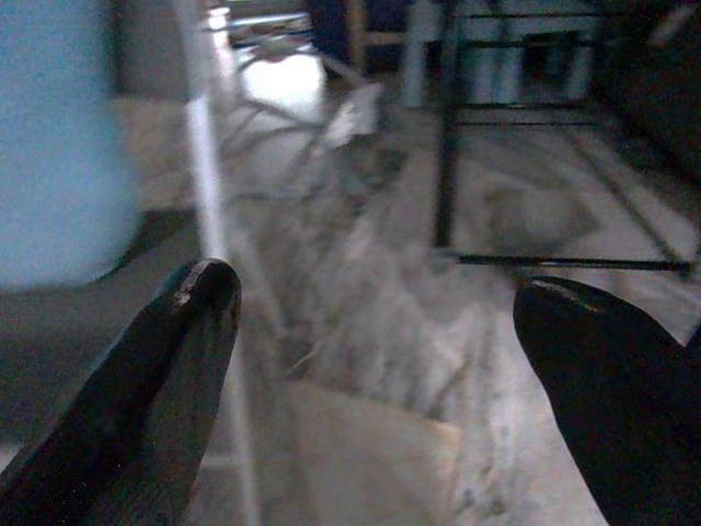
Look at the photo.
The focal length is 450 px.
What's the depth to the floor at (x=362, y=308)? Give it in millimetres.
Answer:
954 mm
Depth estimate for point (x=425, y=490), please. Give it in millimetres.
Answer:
707 mm
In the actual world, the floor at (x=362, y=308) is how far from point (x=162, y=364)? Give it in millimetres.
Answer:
897 mm
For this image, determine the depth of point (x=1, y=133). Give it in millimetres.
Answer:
396 mm
